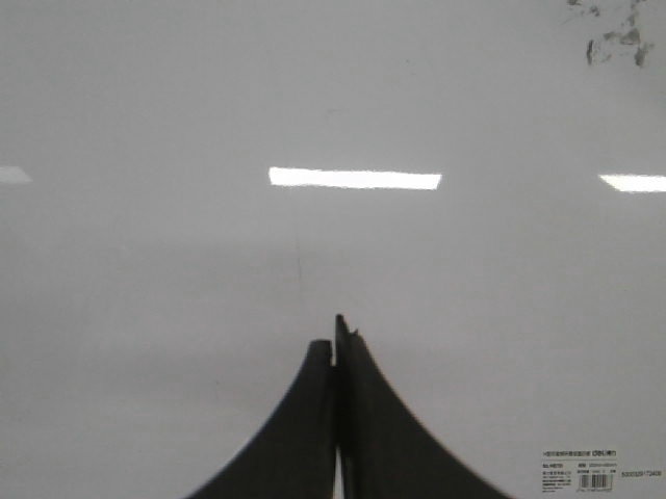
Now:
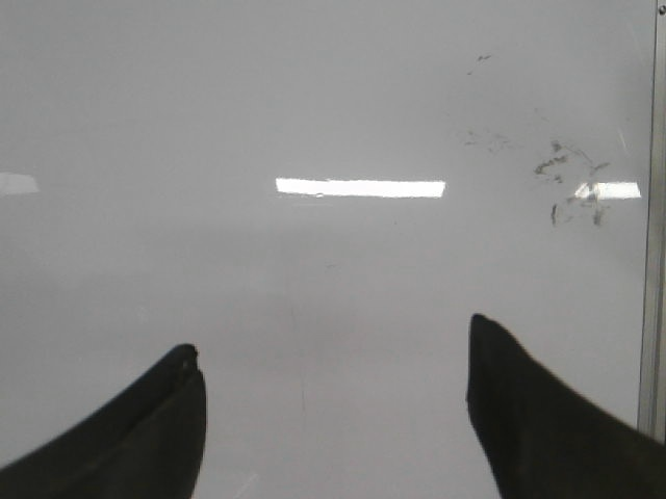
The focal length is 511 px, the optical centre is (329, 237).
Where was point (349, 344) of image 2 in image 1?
[354, 208]
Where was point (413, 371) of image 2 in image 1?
[429, 240]
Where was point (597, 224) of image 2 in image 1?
[640, 64]
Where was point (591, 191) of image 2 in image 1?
[632, 26]
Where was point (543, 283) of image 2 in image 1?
[579, 134]
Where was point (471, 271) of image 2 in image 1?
[496, 121]
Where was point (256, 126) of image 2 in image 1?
out of view
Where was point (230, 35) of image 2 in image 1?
out of view
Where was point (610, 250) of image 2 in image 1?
[655, 95]
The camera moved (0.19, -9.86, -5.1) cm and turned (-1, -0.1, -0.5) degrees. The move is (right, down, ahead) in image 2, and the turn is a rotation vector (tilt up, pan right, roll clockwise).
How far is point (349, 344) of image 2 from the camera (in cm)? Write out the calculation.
In image 1: (354, 208)
Lens distortion: small
With the camera's turn undone = (354, 208) rotated by (1, 0.1, 0.5) degrees = (355, 199)
Parallax in y = 199 - 344 = -145 px
Pixels from centre = 199 - 237 = -38 px
Depth = (focal length · move down - pixels from centre · move ahead) / parallax = (511 · (-9.86) - (-38) · (-5.1)) / (-145) = (-5038.46 - 193.8) / (-145) = -5232.26 / (-145) = 36.1 cm
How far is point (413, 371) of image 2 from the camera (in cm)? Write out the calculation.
In image 1: (429, 240)
Lens distortion: small
With the camera's turn undone = (429, 240) rotated by (1, 0.1, 0.5) degrees = (430, 232)
Parallax in y = 232 - 371 = -139 px
Pixels from centre = 232 - 237 = -5 px
Depth = (focal length · move down - pixels from centre · move ahead) / parallax = (511 · (-9.86) - (-5) · (-5.1)) / (-139) = (-5038.46 - 25.5) / (-139) = -5063.96 / (-139) = 36.4 cm
